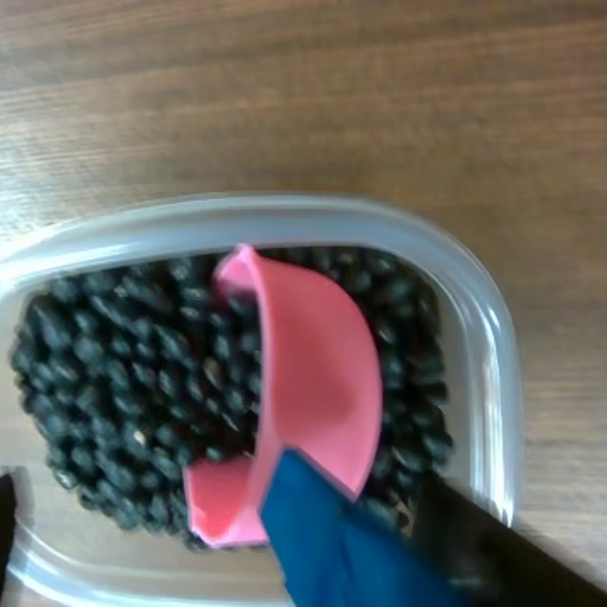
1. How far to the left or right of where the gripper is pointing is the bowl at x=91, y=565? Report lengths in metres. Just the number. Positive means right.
-0.043
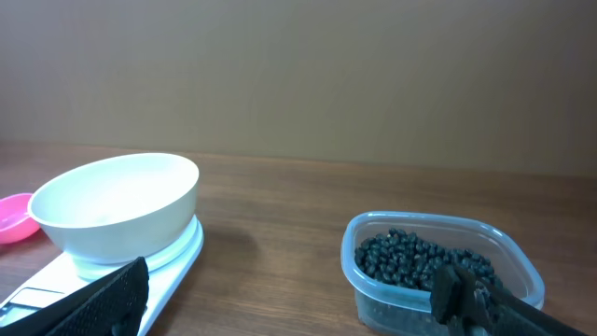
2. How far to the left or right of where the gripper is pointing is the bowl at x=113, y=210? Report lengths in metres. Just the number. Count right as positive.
-0.237
